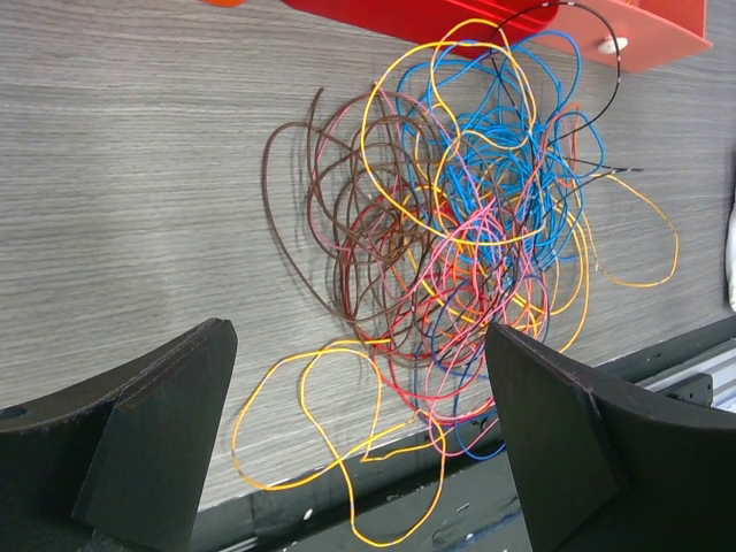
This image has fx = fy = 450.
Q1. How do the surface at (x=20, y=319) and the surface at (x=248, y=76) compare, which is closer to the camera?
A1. It's the surface at (x=20, y=319).

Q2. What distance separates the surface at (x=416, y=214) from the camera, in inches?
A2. Around 11.8 inches.

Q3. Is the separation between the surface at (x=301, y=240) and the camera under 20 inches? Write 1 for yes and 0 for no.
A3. 1

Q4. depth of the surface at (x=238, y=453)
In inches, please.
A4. I'd say 10.4 inches.

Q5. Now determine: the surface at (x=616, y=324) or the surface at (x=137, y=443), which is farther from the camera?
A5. It's the surface at (x=616, y=324).

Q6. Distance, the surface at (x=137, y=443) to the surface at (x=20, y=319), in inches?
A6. Close to 6.7 inches.

